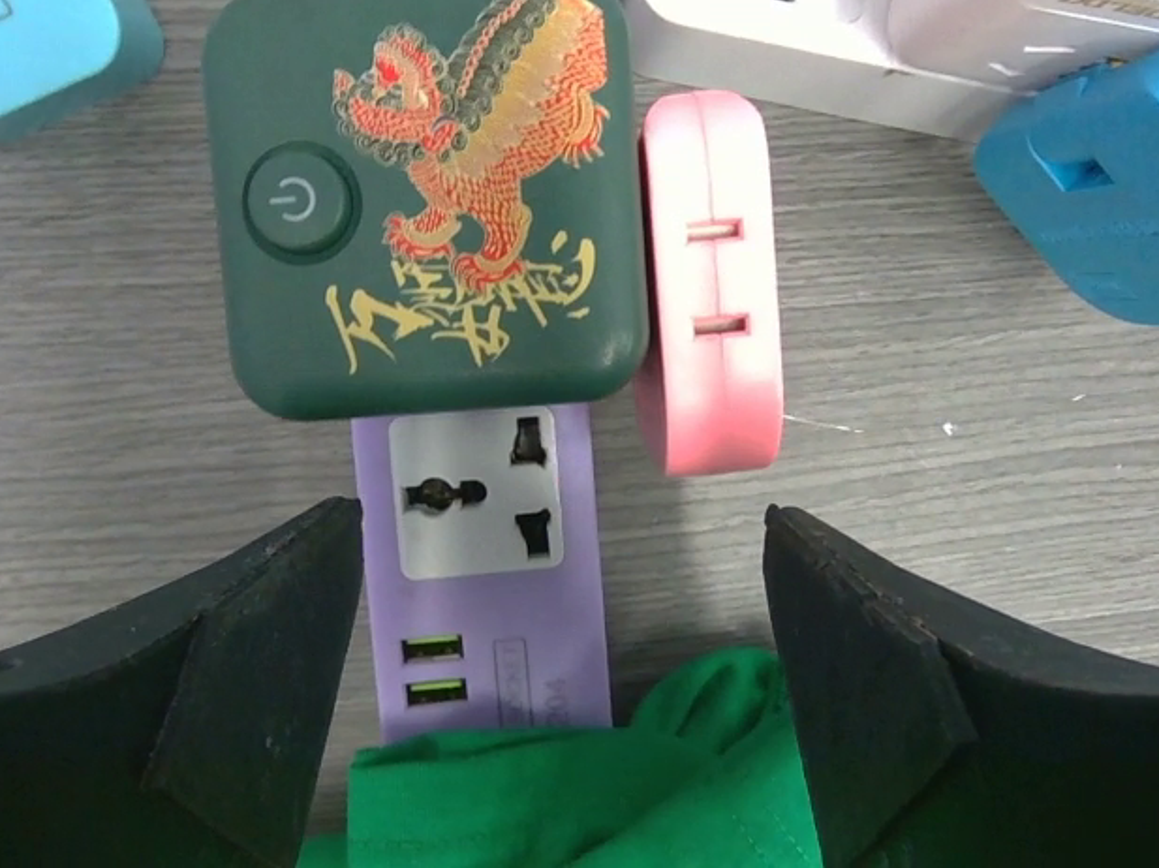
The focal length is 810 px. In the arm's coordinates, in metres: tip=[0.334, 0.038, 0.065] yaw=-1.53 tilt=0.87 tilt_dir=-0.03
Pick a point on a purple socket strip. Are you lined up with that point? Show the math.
Purple socket strip: at (483, 587)
Going straight down, the gripper lands at: (554, 507)
Gap right in the picture ≈ -0.015 m
Gap up in the picture ≈ -0.016 m
Picture right, in the arm's axes = (cos(yaw), sin(yaw)) = (cos(-1.53), sin(-1.53)) = (0.041, -0.999)
Picture up, in the arm's axes = (-sin(yaw), cos(yaw)) = (0.999, 0.041)
Move = gap right × picture right + gap up × picture up = -0.015 × (0.041, -0.999) + (-0.016) × (0.999, 0.041) = (-0.017, 0.014) m
Goal = tip + move = (0.334, 0.038) + (-0.017, 0.014) = (0.317, 0.052) m
Length of the move = √((-0.017)² + 0.014²) = 0.022 m
Lined up (within 0.02 m)? 0.022 ≥ 0.02, so no
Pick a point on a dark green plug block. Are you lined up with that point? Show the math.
Dark green plug block: at (427, 192)
Going straight down, the gripper lands at: (554, 507)
Gap right in the picture ≈ -0.020 m
Gap up in the picture ≈ 0.048 m
Picture right, in the arm's axes = (cos(yaw), sin(yaw)) = (cos(-1.53), sin(-1.53)) = (0.041, -0.999)
Picture up, in the arm's axes = (-sin(yaw), cos(yaw)) = (0.999, 0.041)
Move = gap right × picture right + gap up × picture up = -0.020 × (0.041, -0.999) + 0.048 × (0.999, 0.041) = (0.047, 0.022) m
Goal = tip + move = (0.334, 0.038) + (0.047, 0.022) = (0.381, 0.060) m
Length of the move = √(0.047² + 0.022²) = 0.052 m
Lined up (within 0.02 m)? 0.052 ≥ 0.02, so no
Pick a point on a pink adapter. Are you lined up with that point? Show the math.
Pink adapter: at (707, 305)
Going straight down, the gripper lands at: (554, 507)
Gap right in the picture ≈ 0.016 m
Gap up in the picture ≈ 0.034 m
Picture right, in the arm's axes = (cos(yaw), sin(yaw)) = (cos(-1.53), sin(-1.53)) = (0.041, -0.999)
Picture up, in the arm's axes = (-sin(yaw), cos(yaw)) = (0.999, 0.041)
Move = gap right × picture right + gap up × picture up = 0.016 × (0.041, -0.999) + 0.034 × (0.999, 0.041) = (0.035, -0.015) m
Goal = tip + move = (0.334, 0.038) + (0.035, -0.015) = (0.369, 0.023) m
Length of the move = √(0.035² + (-0.015)²) = 0.038 m
Lined up (within 0.02 m)? 0.038 ≥ 0.02, so no
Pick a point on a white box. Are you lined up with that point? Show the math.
White box: at (981, 32)
Going straight down, the gripper lands at: (554, 507)
Gap right in the picture ≈ 0.076 m
Gap up in the picture ≈ 0.089 m
Picture right, in the arm's axes = (cos(yaw), sin(yaw)) = (cos(-1.53), sin(-1.53)) = (0.041, -0.999)
Picture up, in the arm's axes = (-sin(yaw), cos(yaw)) = (0.999, 0.041)
Move = gap right × picture right + gap up × picture up = 0.076 × (0.041, -0.999) + 0.089 × (0.999, 0.041) = (0.092, -0.072) m
Goal = tip + move = (0.334, 0.038) + (0.092, -0.072) = (0.426, -0.034) m
Length of the move = √(0.092² + (-0.072)²) = 0.117 m
Lined up (within 0.02 m)? 0.117 ≥ 0.02, so no
